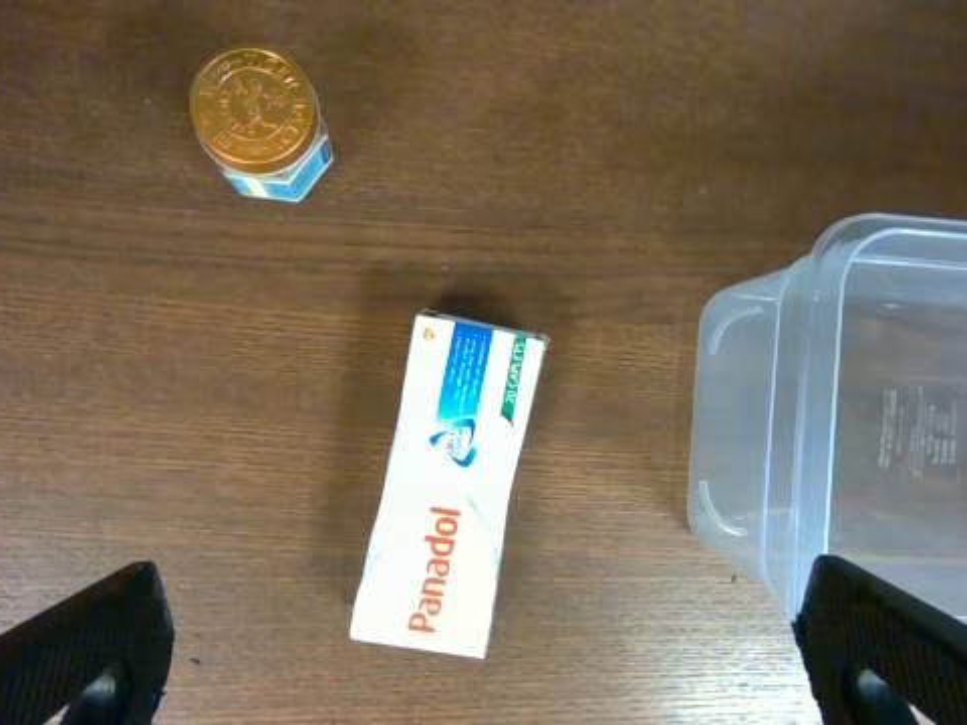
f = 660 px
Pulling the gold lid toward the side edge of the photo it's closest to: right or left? left
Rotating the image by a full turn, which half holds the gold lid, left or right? left
